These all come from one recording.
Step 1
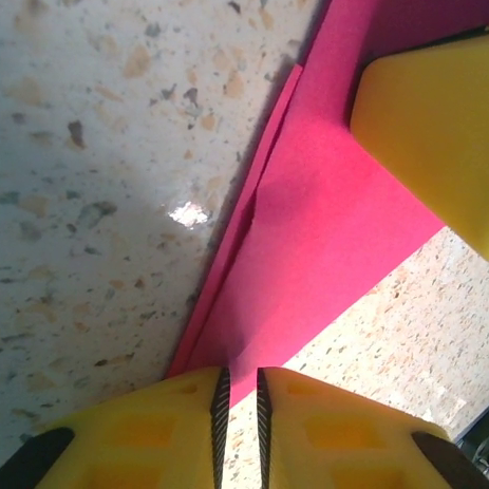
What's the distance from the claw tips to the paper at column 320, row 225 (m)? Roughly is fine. 0.04 meters.
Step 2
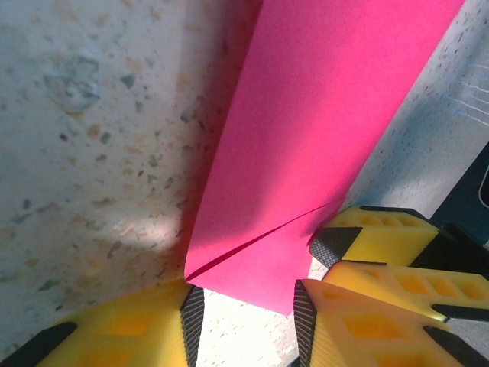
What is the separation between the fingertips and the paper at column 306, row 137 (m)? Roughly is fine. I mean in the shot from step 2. 0.05 meters.
